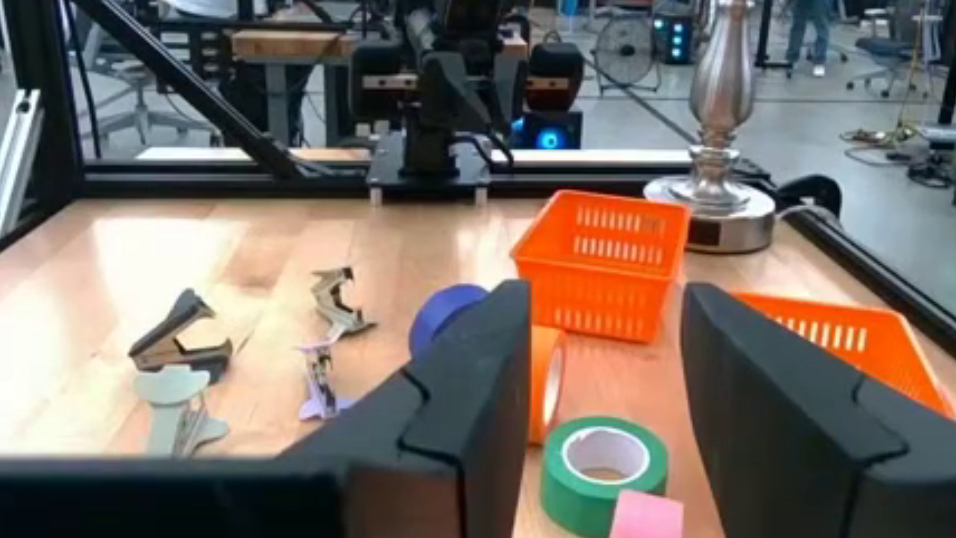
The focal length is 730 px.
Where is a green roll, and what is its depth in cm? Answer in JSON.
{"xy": [601, 447], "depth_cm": 36.7}
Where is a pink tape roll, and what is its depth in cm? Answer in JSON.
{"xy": [646, 536], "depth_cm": 25.9}
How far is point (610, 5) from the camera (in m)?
4.82
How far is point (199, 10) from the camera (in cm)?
214.2
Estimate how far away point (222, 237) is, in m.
0.64
